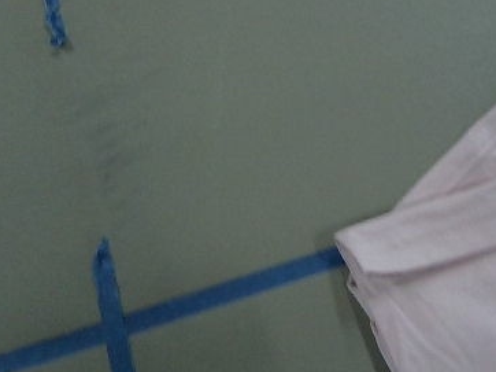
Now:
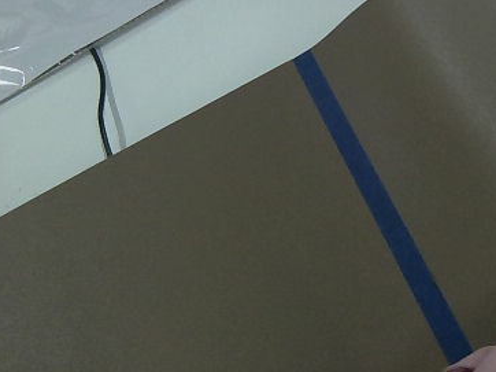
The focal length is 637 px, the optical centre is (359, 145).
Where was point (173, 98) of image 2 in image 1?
out of view
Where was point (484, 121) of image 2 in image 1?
out of view
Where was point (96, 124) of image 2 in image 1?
out of view
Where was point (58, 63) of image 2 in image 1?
out of view
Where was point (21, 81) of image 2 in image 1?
out of view
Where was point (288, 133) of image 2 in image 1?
out of view
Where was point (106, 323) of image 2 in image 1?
out of view
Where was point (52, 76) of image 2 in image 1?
out of view
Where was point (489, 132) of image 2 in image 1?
out of view
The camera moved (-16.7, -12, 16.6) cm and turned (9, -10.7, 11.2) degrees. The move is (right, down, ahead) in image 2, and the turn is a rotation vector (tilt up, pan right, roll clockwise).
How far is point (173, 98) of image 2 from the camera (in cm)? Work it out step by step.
Same point in image 1: out of view, so can't triangulate
Depth ~ 45.8 cm
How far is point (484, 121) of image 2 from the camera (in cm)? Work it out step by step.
Same point in image 1: out of view, so can't triangulate
Depth ~ 27.3 cm
